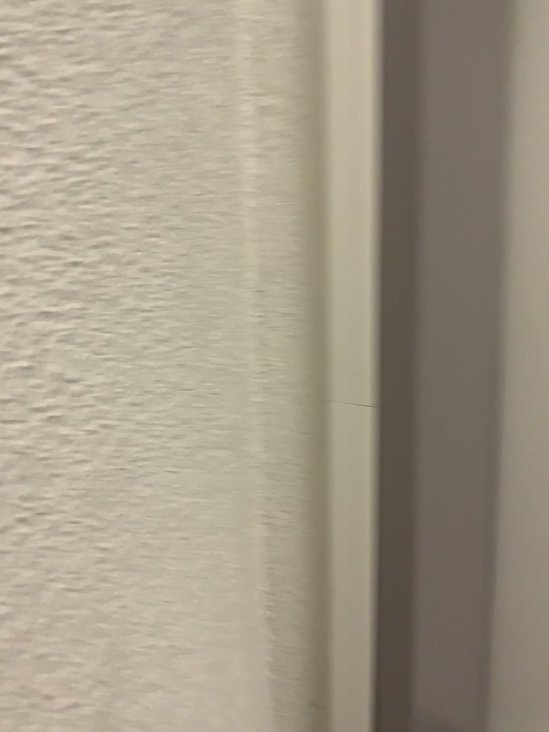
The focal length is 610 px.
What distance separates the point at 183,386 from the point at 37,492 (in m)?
0.13

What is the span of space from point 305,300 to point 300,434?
0.10m

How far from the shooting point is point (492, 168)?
450mm

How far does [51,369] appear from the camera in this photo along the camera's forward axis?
23 centimetres

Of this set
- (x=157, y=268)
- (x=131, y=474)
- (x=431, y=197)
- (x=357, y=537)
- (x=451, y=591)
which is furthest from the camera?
(x=451, y=591)

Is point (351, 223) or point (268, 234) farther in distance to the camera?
point (268, 234)

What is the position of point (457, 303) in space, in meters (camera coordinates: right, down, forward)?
(0.13, -0.04, 0.44)

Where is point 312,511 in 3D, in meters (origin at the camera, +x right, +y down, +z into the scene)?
(0.03, 0.12, 0.48)

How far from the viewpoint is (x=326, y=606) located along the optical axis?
490 mm

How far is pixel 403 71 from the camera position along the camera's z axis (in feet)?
1.24

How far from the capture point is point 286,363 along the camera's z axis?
0.47 metres

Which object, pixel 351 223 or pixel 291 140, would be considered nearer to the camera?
pixel 351 223

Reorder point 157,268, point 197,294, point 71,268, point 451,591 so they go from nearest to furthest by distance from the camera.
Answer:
point 71,268
point 157,268
point 197,294
point 451,591

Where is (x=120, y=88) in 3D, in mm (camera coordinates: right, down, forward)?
(-69, -122, 277)

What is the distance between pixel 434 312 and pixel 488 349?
59 millimetres

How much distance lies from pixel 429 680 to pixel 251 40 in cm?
54

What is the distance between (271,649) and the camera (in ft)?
1.70

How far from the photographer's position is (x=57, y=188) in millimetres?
233

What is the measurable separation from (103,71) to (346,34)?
19 centimetres

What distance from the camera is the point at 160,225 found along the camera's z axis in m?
0.32

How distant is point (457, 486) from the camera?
0.47 metres

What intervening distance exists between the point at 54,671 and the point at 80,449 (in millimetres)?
82

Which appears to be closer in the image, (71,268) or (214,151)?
(71,268)
